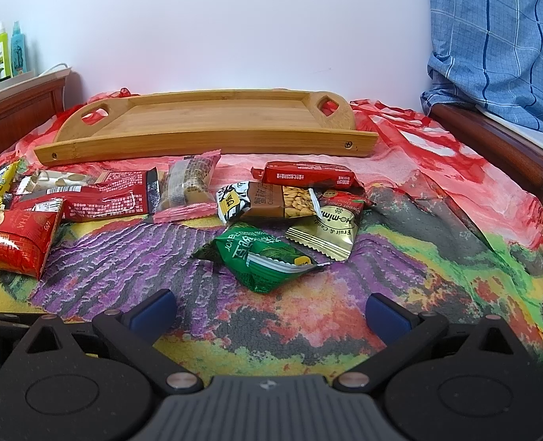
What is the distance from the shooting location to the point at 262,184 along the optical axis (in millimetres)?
210

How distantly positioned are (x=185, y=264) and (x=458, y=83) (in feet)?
2.216

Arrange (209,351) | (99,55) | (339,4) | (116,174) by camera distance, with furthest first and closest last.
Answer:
1. (99,55)
2. (339,4)
3. (116,174)
4. (209,351)

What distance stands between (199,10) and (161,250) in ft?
2.152

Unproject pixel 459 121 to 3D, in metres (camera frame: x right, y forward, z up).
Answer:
(0.383, 0.490, 0.204)

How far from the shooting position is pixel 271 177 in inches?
8.70

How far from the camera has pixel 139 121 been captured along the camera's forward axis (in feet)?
1.207

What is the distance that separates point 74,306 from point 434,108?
28.79 inches

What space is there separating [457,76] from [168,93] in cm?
61.2

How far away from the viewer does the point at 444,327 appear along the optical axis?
0.073 m

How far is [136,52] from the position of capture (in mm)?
612

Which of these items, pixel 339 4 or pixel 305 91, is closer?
pixel 305 91

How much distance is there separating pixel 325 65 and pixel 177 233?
619mm

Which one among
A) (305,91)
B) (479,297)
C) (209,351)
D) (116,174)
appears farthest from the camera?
(305,91)

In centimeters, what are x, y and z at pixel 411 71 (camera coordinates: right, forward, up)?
(35.8, 62.2, 38.1)

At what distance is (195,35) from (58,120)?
1.259 feet

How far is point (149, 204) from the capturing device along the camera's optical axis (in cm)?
20.7

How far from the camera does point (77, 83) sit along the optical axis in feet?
2.104

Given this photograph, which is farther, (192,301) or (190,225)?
(190,225)

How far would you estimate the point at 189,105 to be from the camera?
0.439m

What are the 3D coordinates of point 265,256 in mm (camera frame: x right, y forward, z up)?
(-3, 146, -18)

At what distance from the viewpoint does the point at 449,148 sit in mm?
382

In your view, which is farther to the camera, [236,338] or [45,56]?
[45,56]
